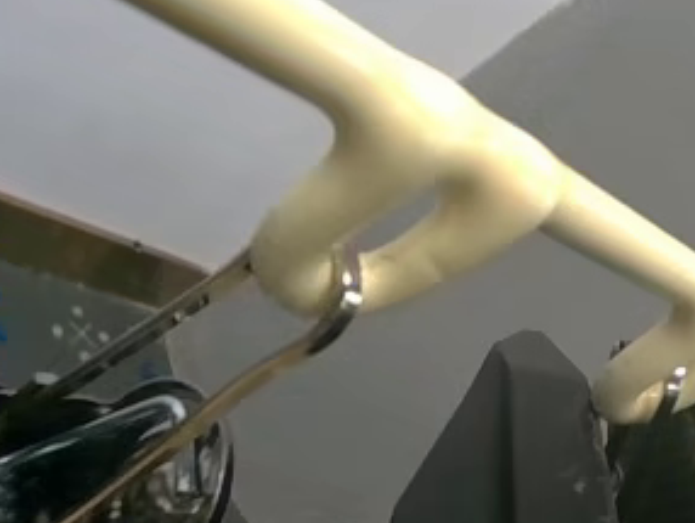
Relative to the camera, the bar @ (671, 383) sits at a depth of 7.8 cm.
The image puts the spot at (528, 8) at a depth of 79.0 cm.
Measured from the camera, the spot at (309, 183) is 6.9 cm away.
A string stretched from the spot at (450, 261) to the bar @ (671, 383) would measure 2.4 cm.
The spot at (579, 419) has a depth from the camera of 7.5 cm.
